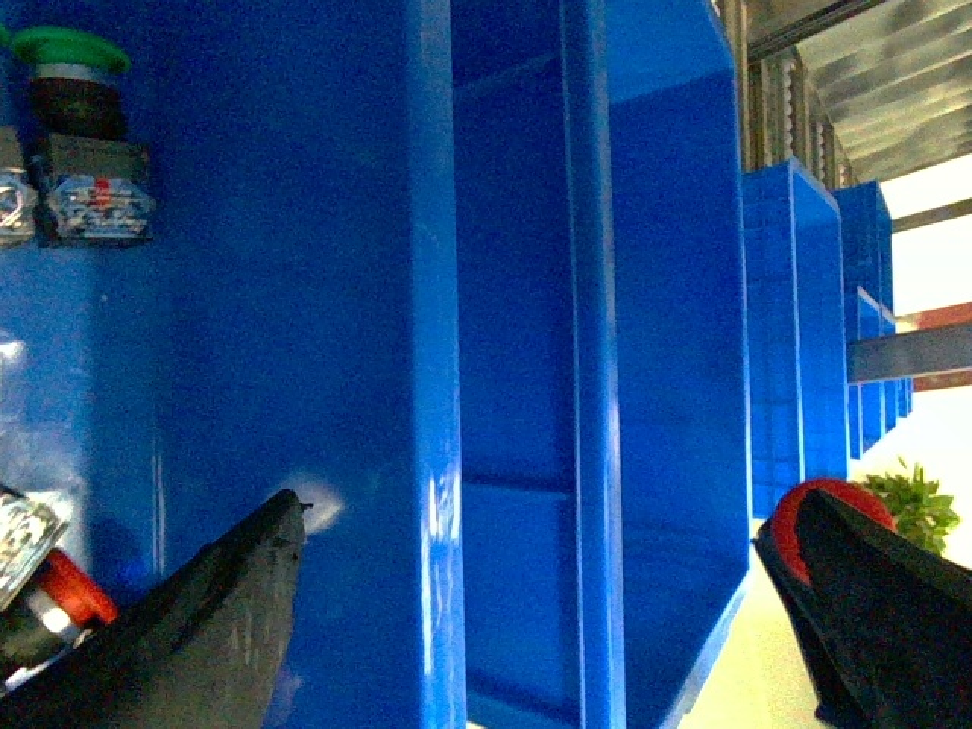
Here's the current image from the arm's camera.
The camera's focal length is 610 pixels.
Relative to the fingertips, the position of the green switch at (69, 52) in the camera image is higher.
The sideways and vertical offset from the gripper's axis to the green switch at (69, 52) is 157 mm left and 61 mm up.
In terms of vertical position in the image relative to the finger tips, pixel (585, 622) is further down.
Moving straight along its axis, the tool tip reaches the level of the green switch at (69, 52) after 165 mm.
